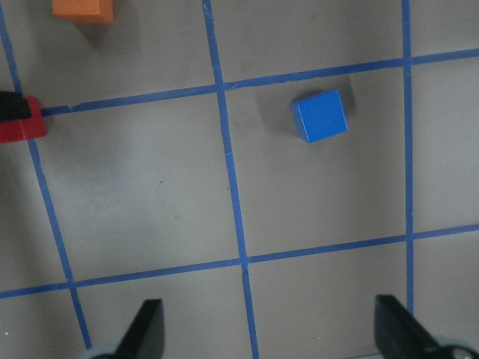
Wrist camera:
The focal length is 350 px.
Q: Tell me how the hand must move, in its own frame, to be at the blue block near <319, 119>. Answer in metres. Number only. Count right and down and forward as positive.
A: [+0.078, -0.105, +0.249]
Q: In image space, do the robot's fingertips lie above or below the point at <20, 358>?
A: above
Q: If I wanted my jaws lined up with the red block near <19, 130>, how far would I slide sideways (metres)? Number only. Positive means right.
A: -0.262
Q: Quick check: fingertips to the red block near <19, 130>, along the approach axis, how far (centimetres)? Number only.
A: 23.8
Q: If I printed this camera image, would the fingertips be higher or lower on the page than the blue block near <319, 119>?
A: lower
